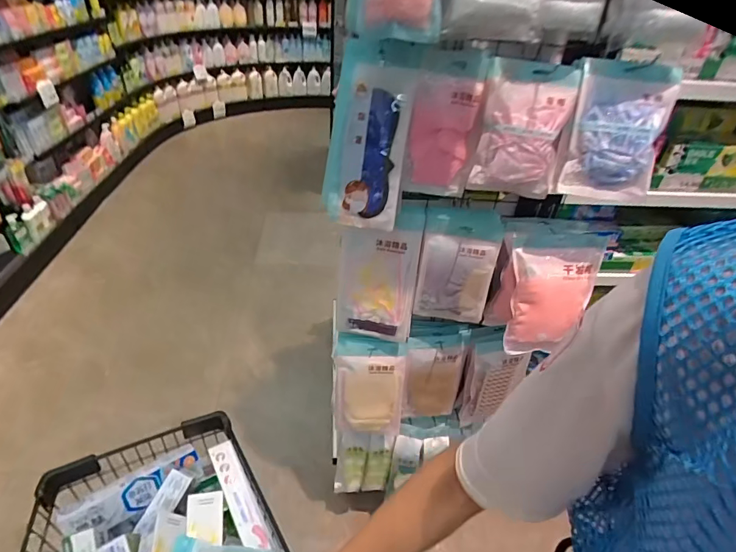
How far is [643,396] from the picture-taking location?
23.5 cm

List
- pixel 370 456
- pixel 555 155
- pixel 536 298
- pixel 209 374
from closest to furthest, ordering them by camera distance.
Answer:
pixel 555 155, pixel 536 298, pixel 370 456, pixel 209 374

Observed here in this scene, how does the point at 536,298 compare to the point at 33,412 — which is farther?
the point at 33,412

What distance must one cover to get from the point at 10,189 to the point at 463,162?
236.5cm

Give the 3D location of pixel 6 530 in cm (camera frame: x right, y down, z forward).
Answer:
(-105.8, 74.6, 125.6)

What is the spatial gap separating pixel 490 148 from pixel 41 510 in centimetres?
91.1

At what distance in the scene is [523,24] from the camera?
48.8 centimetres

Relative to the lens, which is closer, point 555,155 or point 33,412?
point 555,155

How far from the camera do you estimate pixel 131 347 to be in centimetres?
176.9

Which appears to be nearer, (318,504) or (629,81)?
(629,81)

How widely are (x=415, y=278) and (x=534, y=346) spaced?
0.841 feet

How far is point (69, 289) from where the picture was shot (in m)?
1.828

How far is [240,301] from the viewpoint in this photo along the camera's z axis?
2033mm

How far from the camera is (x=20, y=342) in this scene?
166.6cm

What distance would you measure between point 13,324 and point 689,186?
87.85 inches

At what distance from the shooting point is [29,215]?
81.63 inches

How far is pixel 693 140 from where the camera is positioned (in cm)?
83.3

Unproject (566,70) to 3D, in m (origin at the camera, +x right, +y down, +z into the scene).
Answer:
(0.275, -0.283, 0.592)

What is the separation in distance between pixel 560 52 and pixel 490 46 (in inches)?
4.52

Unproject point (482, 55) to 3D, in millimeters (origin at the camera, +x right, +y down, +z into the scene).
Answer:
(161, -308, 600)

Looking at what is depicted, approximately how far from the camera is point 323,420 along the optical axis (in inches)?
61.63

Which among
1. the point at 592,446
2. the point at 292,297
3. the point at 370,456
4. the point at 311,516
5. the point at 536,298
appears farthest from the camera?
the point at 292,297

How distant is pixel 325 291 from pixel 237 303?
42.6 centimetres
